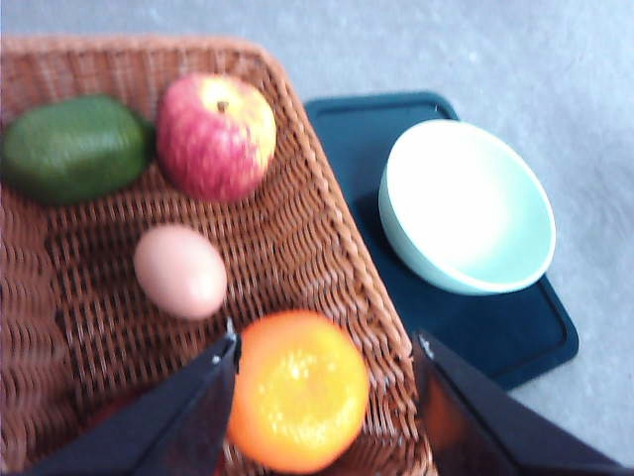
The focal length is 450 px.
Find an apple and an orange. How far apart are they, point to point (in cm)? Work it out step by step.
Apple: at (216, 135), depth ≈ 24.9 cm
Orange: at (298, 392), depth ≈ 21.3 cm
Difference in the image plane ≈ 13.8 cm
Depth difference = 24.9 - 21.3 = 3.6 cm
Straight-line distance = √(difference in the image plane² + depth difference²) = √(13.8² + 3.6²) = 14.3 cm
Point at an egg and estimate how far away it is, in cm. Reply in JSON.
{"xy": [179, 271], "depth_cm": 23.9}
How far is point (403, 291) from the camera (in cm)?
34.2
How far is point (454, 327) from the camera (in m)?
0.343
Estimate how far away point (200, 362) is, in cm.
10.7
